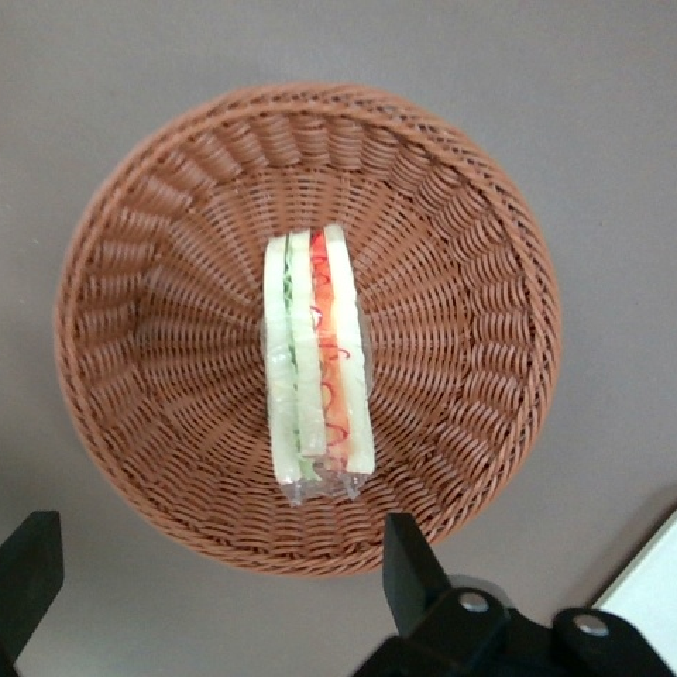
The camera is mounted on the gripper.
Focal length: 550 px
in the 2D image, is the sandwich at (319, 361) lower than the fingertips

No.

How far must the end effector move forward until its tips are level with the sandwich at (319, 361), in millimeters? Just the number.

118

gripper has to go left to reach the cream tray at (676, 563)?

No.

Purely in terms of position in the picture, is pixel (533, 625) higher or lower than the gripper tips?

Lower.

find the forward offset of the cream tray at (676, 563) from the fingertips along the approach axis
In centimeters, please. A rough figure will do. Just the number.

19

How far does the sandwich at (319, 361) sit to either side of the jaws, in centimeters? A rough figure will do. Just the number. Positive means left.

-4

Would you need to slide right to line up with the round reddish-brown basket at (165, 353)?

No.

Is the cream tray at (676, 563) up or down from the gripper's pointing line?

down

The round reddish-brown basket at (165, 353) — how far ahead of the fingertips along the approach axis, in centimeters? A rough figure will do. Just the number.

21

